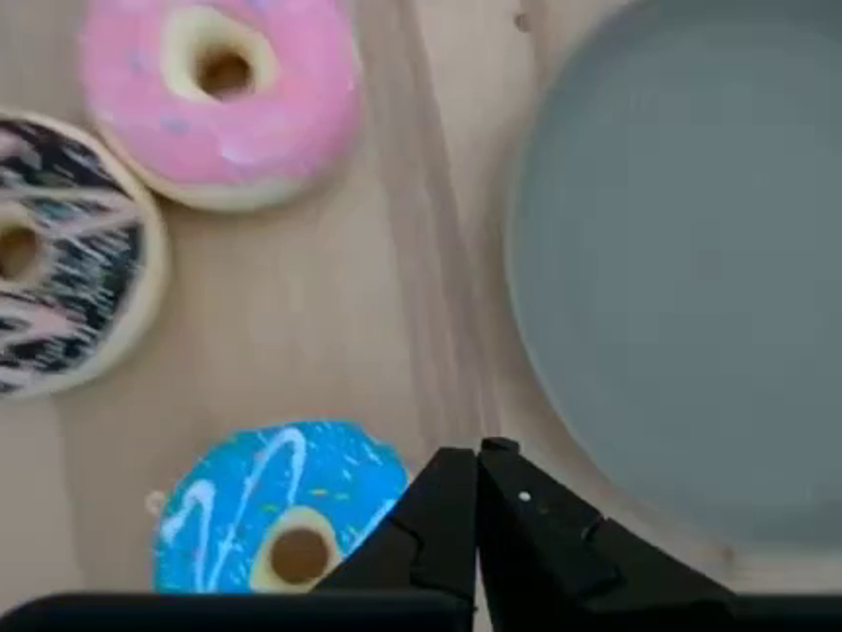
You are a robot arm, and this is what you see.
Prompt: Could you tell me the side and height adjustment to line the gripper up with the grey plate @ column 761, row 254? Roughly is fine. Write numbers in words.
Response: twelve centimetres to the right / one centimetre up

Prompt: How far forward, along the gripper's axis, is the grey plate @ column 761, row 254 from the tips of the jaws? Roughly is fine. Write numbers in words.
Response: fourteen centimetres

